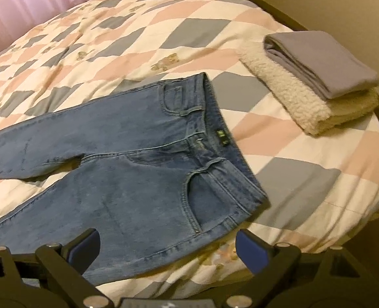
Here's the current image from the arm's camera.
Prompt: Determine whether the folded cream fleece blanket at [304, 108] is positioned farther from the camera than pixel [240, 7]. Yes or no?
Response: No.

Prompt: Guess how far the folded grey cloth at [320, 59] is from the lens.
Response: 41.2 cm.

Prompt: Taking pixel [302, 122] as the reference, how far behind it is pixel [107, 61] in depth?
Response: 26.4 cm.

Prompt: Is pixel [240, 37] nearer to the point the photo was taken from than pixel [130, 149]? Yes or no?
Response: No.

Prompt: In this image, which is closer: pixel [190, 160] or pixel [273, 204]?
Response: Pixel [273, 204].

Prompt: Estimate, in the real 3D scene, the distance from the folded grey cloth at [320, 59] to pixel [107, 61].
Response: 60.7 cm.

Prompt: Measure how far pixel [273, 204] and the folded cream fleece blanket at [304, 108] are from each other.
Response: 20.1 cm.

